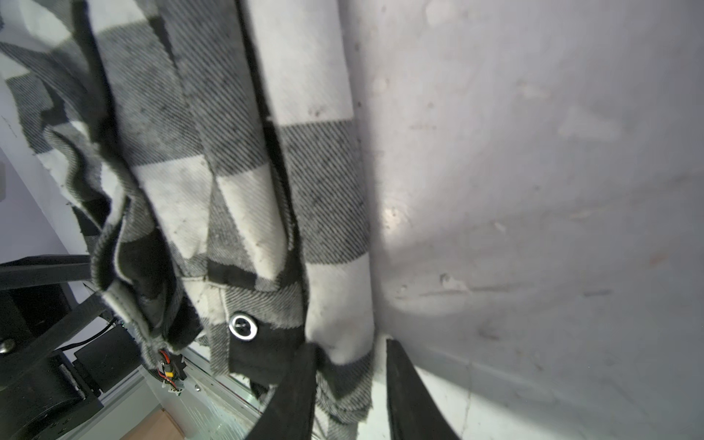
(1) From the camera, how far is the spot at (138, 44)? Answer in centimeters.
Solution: 7.4
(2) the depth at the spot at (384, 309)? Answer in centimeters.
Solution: 9.2
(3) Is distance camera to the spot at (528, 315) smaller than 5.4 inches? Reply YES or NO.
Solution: YES
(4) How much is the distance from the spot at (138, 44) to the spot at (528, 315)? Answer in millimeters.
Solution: 132
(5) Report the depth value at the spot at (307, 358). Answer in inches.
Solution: 3.3
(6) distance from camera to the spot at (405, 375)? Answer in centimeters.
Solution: 7.4
